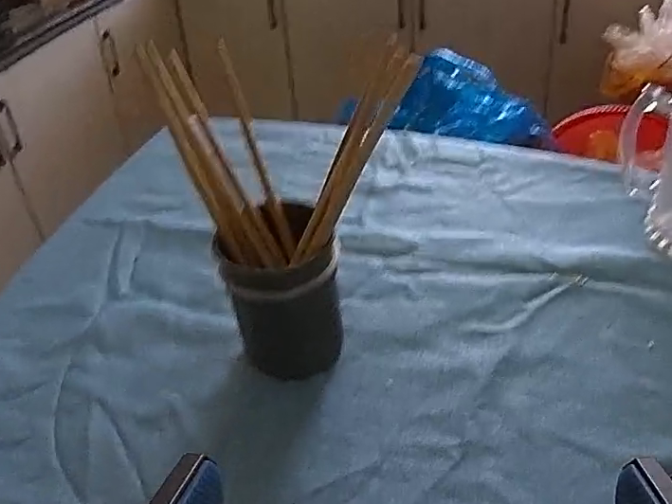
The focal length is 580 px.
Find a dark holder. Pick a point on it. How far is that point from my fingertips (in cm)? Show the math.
Where the fingertips would meet: pixel (424, 464), depth ~ 12.9 cm
Dark holder: pixel (284, 310), depth ~ 35.8 cm
Ahead = object depth - fingertip depth = 35.8 - 12.9 = 22.9 cm
Right of the fingertips ~ -8.5 cm
Down from the fingertips ~ -3.3 cm
Distance = sqrt(ahead**2 + right**2 + down**2) = sqrt(22.9**2 + (-8.5)**2 + (-3.3)**2) = 24.6 cm
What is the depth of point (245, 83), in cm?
163.6
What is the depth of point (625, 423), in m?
0.381
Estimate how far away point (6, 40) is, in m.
0.980
